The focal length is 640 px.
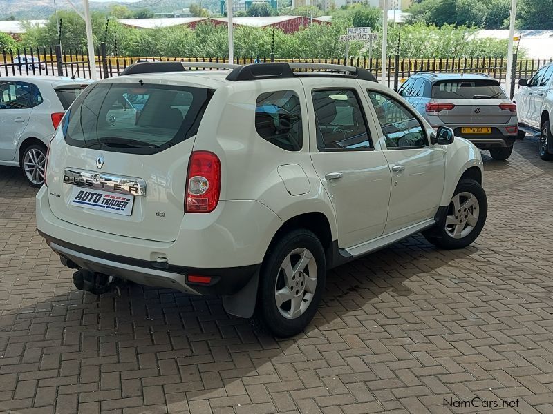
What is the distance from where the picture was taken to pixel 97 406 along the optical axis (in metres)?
3.58

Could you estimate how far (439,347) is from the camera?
14.4 ft

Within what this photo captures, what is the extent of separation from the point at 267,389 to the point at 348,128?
7.18ft

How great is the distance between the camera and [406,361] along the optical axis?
4.18 metres

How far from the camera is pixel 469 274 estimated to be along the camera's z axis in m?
5.90

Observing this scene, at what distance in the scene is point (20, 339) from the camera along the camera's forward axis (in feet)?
14.6

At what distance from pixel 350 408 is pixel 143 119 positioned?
224cm

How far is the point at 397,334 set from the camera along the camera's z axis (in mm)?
4594

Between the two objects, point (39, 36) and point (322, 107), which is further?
point (39, 36)

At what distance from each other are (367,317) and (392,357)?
0.70 metres

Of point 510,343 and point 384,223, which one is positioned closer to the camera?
point 510,343

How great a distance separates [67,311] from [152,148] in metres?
1.71

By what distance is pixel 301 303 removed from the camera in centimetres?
459

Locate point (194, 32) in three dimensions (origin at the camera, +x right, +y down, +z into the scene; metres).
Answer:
(-6.31, -13.51, 49.28)

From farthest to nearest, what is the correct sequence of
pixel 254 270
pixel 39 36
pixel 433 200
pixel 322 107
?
pixel 39 36, pixel 433 200, pixel 322 107, pixel 254 270

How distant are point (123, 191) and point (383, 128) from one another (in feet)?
7.73

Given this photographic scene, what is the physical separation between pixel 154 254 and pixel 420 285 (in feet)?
8.70

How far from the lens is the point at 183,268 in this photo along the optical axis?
391 cm

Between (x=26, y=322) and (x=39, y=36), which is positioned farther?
(x=39, y=36)

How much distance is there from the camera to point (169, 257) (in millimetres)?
3928

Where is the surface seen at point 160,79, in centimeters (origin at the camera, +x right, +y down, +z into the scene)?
(-79, -86, 431)

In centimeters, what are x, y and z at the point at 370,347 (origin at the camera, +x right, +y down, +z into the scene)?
(65, 97, 439)

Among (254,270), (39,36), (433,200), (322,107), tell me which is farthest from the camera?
(39,36)
